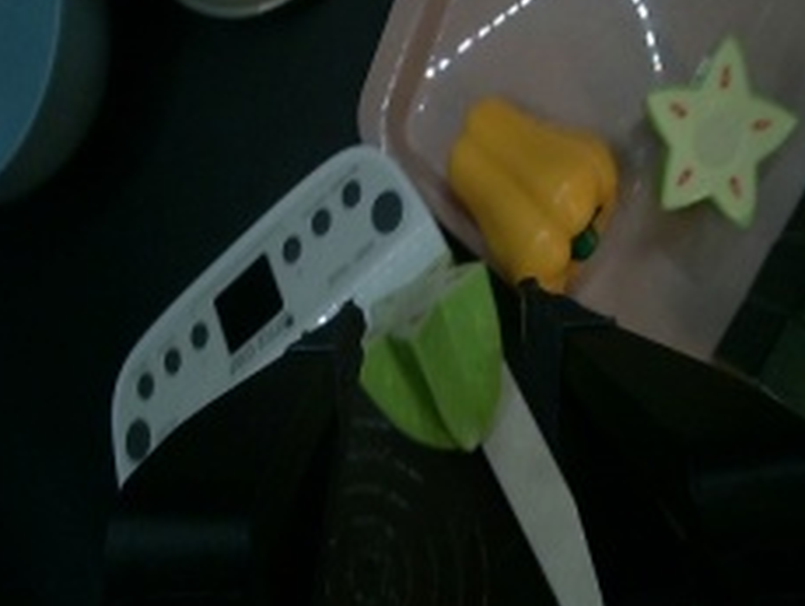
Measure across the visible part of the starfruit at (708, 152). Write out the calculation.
Physical span ≈ 4.7 cm
Opposite edges: (659, 192), (770, 102)
Apparent span = √((770 - 659)² + (192 - 102)²) = 143 px
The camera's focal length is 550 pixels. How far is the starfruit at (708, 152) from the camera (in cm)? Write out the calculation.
Distance = focal length × physical span / apparent span = 550 × 4.7 / 143 = 18.1 cm
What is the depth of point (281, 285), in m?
0.211
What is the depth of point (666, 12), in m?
0.219
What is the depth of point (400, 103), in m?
0.232
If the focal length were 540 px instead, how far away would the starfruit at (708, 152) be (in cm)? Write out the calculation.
Distance = focal length × physical span / apparent span = 540 × 4.7 / 143 = 17.7 cm
